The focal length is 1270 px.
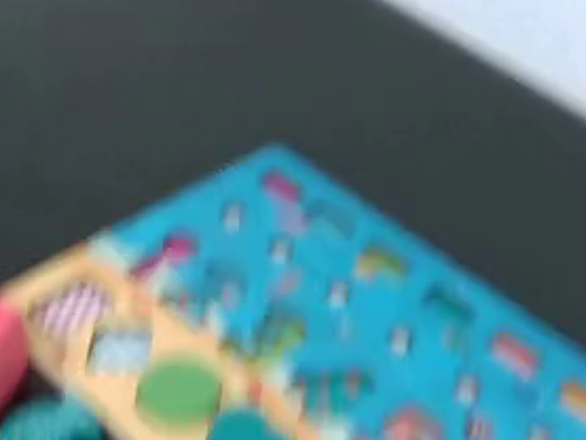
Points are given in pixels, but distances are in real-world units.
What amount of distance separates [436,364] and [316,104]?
0.630 feet

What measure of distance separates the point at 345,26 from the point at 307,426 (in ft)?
0.984

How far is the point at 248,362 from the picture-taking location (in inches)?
21.40

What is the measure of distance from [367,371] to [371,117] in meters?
0.185

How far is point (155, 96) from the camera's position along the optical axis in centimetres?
68.3

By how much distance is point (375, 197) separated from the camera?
64.0cm

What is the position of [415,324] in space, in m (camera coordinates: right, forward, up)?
(0.055, 0.570, -0.047)

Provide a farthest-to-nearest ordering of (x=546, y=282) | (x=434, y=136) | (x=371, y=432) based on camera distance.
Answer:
(x=434, y=136)
(x=546, y=282)
(x=371, y=432)

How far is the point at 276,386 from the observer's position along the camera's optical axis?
53.6cm

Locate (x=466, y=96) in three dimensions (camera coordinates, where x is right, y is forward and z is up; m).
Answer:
(0.095, 0.708, 0.067)

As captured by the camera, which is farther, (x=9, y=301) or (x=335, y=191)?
(x=335, y=191)

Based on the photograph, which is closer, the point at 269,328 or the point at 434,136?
the point at 269,328

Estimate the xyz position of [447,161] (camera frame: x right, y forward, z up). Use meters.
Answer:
(0.080, 0.665, 0.030)

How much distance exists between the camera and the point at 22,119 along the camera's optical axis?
65.9 centimetres

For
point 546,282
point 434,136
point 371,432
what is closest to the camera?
point 371,432

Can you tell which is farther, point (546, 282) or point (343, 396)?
point (546, 282)

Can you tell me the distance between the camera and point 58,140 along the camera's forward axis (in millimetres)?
649

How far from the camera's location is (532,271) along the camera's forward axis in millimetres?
611

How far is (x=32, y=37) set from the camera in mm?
715

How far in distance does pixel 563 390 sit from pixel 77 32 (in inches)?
13.43

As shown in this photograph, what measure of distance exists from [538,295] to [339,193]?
10.8 centimetres

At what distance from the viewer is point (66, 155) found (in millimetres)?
641

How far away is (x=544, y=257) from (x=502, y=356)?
7.7 cm
